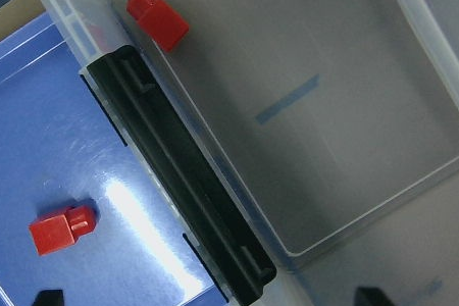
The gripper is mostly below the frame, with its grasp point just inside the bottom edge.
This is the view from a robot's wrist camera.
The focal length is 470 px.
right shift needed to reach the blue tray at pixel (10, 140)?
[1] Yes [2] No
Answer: [2]
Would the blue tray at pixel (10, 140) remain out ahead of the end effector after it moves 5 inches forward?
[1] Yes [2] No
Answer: [1]
